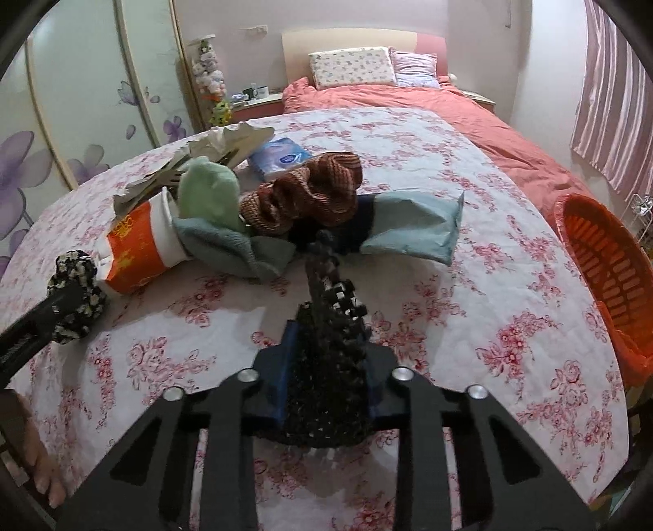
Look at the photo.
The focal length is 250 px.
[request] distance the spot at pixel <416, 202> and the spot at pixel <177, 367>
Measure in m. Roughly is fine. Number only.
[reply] 0.17
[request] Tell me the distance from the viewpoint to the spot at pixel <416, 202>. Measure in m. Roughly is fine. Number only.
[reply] 0.13
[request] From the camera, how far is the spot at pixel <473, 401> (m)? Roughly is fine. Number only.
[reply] 0.06
